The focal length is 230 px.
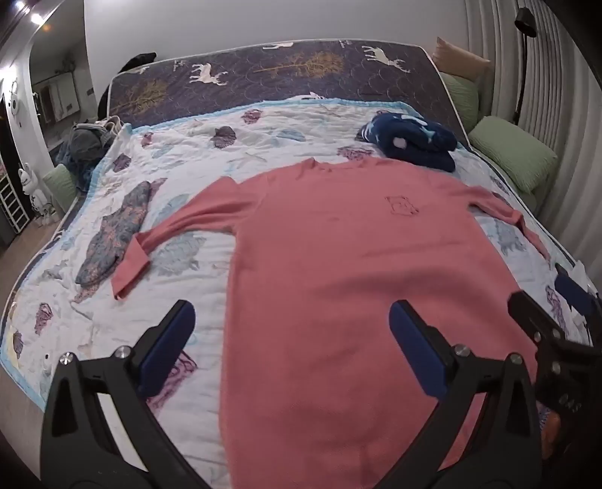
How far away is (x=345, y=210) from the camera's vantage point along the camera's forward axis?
32.7cm

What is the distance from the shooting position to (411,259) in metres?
0.238

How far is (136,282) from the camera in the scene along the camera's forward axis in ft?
1.011

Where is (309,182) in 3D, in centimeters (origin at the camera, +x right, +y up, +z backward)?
(3.2, 10.0, -41.0)

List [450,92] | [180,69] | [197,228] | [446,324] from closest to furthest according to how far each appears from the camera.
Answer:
[446,324] < [197,228] < [450,92] < [180,69]

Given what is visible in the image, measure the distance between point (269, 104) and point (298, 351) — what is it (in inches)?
38.37

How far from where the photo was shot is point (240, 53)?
96.5 cm

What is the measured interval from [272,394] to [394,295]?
0.149m

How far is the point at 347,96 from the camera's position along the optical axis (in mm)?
867

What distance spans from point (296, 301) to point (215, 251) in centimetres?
15.6

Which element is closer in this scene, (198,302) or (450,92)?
(198,302)

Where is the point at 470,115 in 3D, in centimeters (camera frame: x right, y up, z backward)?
(97.4, 66.1, -83.1)

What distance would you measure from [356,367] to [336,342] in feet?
0.100

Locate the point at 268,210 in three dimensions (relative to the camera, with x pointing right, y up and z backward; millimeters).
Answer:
(-35, 41, -357)

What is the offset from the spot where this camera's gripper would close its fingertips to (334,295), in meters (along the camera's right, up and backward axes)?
(0.044, -0.024, -0.098)

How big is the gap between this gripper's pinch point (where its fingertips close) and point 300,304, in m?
0.104

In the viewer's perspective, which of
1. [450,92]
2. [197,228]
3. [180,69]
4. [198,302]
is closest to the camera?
[198,302]

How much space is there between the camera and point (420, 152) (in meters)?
0.424

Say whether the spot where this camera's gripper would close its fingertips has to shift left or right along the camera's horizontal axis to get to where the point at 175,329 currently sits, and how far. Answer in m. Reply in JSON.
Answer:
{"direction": "left", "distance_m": 0.049}

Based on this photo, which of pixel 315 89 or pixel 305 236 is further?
pixel 315 89

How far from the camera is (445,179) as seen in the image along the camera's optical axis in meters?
0.347

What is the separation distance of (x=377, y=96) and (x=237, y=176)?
78.3cm

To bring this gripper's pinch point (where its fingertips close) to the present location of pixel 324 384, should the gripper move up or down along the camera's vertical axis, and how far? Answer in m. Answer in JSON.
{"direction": "down", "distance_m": 0.089}

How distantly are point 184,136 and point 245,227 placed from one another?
30.19 inches

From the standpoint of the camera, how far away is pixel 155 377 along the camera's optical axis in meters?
0.062

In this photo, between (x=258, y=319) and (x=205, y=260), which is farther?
(x=205, y=260)

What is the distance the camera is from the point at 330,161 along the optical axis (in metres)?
0.473
